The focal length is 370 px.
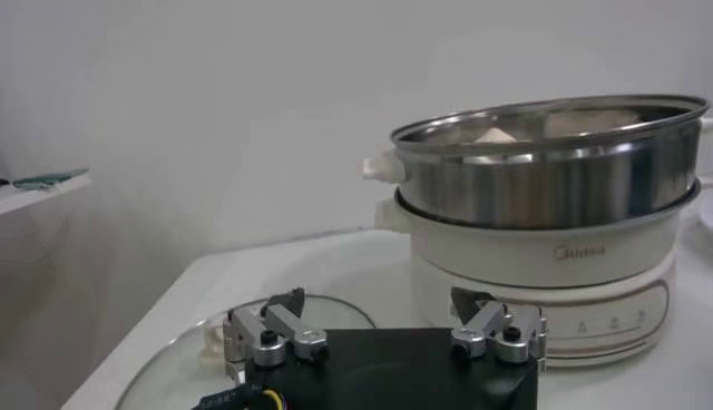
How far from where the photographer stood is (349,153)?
2.321 feet

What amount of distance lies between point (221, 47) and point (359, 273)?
46.3cm

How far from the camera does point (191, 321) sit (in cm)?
52.2

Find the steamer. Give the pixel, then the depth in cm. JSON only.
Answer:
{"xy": [545, 178], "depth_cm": 27.4}

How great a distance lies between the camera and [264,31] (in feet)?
2.091

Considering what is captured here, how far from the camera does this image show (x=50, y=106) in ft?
2.189

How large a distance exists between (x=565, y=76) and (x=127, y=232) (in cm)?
91.0

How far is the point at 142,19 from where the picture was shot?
627 mm

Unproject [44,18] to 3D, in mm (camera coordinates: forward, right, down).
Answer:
(623, -543, -326)

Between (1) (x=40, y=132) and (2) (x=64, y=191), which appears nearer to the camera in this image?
(2) (x=64, y=191)

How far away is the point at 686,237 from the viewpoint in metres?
0.531

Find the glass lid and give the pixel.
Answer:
(167, 369)

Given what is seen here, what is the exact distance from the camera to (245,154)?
70.3 cm

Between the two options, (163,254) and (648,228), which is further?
(163,254)

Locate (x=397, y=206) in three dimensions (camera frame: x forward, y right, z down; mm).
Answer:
(405, 41, -2)

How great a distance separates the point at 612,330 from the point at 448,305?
14.1 centimetres

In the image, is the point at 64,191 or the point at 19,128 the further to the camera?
the point at 19,128

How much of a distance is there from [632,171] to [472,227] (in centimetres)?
12.2

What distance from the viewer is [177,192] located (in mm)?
723
